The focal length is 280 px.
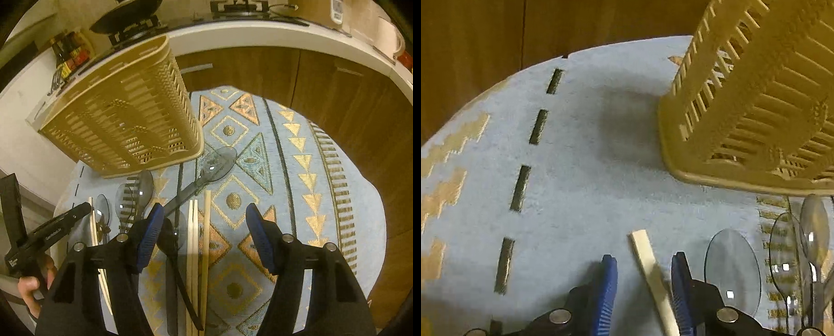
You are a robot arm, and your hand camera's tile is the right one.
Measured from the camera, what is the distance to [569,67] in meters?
0.193

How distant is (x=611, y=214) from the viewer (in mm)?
143

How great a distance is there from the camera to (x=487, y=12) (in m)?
0.308

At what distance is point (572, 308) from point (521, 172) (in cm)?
8.4

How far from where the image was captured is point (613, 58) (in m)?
0.210

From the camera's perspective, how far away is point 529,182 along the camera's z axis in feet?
0.464

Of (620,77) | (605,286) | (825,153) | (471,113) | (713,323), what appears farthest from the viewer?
(620,77)

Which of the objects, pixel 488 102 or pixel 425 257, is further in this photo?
pixel 488 102

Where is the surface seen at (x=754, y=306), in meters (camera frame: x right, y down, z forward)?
(0.071, 0.077, 0.132)

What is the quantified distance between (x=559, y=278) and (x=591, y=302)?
4.0 cm

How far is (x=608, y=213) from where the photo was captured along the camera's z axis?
0.469 ft

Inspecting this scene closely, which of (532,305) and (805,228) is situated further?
(805,228)

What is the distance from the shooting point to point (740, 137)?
122 mm

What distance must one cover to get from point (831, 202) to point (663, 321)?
176 millimetres

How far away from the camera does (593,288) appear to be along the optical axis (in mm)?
94

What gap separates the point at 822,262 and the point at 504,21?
17.62 inches

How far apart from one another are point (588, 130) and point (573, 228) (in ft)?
0.201

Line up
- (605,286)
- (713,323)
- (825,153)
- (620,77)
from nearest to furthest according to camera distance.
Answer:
(713,323) → (605,286) → (825,153) → (620,77)

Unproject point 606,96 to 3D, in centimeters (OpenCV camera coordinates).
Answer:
(-1.4, -4.8, 18.6)

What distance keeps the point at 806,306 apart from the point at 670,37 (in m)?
0.257

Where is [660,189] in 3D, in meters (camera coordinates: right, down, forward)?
(0.019, 0.012, 0.158)

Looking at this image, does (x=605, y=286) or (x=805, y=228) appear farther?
(x=805, y=228)

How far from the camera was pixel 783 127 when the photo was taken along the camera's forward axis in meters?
0.112
